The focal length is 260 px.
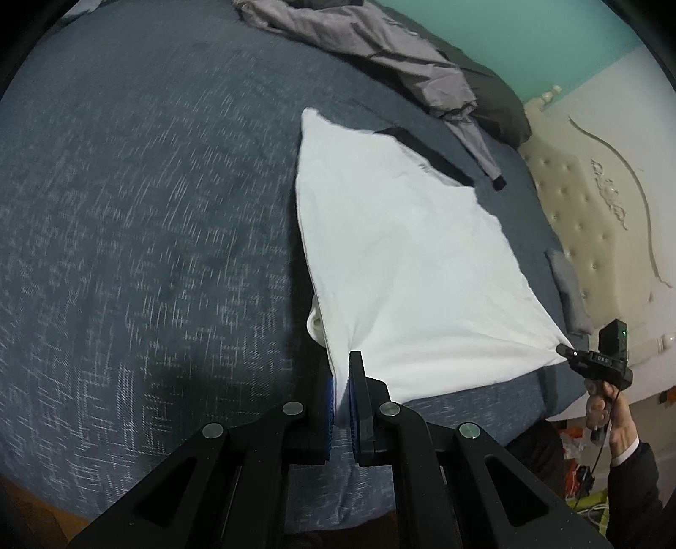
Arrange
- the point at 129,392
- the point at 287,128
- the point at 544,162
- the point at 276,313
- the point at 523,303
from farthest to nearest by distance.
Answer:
the point at 544,162 → the point at 523,303 → the point at 287,128 → the point at 276,313 → the point at 129,392

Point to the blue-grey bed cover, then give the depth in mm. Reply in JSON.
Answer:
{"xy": [127, 211], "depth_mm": 150}

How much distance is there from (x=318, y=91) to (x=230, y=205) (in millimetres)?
278

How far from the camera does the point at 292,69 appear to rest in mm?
321

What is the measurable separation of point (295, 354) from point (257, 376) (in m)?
0.03

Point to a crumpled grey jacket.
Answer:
(380, 55)

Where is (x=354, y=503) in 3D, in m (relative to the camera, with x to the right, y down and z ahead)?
(0.013, 0.177, 0.158)

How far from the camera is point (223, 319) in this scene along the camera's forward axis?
17.2 cm

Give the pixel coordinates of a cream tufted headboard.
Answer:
(592, 203)

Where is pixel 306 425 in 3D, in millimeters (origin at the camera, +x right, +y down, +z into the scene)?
(-10, 45, 75)

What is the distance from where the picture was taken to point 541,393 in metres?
0.40

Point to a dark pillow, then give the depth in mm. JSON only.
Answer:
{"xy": [499, 101], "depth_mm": 783}

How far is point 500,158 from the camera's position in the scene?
2.700 ft

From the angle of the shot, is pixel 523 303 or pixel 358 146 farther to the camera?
pixel 523 303

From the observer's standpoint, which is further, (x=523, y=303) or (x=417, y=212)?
(x=523, y=303)

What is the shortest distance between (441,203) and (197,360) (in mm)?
369

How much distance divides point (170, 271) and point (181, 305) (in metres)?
0.03

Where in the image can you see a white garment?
(402, 262)

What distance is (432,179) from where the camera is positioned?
37.6cm

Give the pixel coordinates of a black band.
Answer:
(427, 154)

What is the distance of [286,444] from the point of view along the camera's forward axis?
0.07 meters

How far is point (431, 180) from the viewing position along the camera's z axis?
37.3 cm

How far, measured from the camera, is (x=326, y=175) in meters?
0.26
